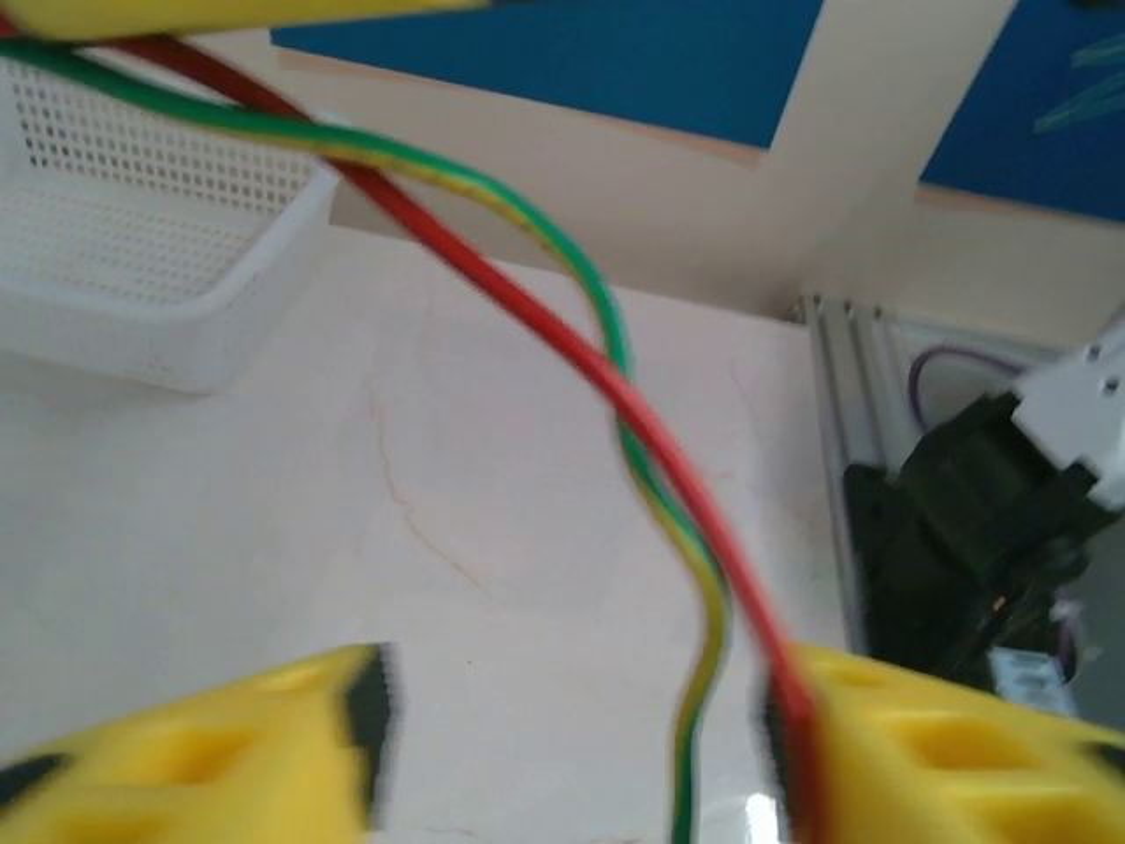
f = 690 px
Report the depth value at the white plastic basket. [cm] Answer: 55.1
